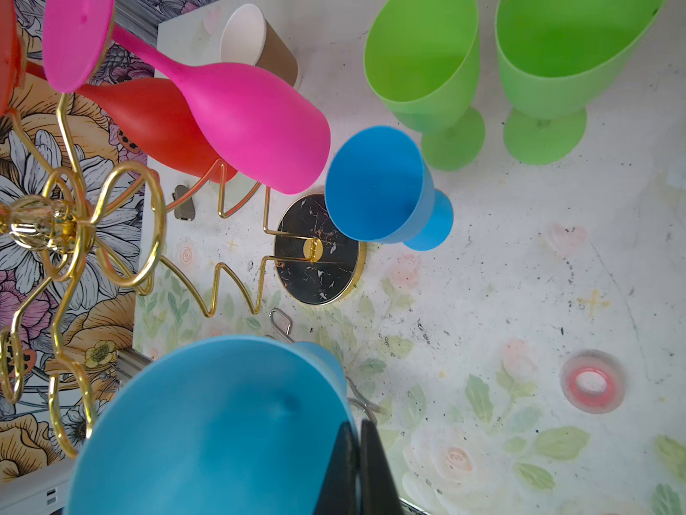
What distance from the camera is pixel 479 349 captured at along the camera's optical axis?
32.7cm

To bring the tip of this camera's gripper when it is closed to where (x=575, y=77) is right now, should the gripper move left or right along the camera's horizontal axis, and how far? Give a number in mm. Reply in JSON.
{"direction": "right", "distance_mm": 128}

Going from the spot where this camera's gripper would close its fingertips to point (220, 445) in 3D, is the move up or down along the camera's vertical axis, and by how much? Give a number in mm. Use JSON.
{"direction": "down", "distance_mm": 20}

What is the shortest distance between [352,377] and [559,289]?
279 mm

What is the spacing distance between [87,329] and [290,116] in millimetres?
757

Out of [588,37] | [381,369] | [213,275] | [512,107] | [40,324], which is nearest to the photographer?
[588,37]

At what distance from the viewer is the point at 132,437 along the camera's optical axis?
94 millimetres

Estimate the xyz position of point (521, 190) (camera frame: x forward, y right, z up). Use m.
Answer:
(0.313, 0.199, 0.069)

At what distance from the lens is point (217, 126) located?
0.211 m

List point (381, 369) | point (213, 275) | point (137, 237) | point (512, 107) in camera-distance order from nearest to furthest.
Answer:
point (512, 107)
point (381, 369)
point (213, 275)
point (137, 237)

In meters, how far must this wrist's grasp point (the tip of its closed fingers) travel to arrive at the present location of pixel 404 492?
0.368

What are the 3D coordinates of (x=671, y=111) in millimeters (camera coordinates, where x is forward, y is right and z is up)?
(256, 302, 125)

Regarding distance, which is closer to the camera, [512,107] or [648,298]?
[648,298]

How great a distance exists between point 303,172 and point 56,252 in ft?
0.565

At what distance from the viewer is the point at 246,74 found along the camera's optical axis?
0.213 m

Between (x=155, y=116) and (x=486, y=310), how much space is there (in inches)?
15.00

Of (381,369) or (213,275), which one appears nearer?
(381,369)

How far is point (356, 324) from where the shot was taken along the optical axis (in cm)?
40.9

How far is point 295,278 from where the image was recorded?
1.453 feet

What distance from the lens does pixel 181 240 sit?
0.625 m

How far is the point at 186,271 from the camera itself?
0.614 metres

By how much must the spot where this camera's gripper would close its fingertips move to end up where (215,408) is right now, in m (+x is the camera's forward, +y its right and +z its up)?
(0.031, -0.058, -0.005)

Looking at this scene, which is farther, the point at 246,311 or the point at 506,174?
the point at 246,311

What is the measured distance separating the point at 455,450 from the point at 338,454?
341 millimetres

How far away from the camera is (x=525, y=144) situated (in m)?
0.313

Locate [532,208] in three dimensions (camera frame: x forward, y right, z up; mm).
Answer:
(308, 208, 49)

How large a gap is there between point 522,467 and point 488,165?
32.0 centimetres
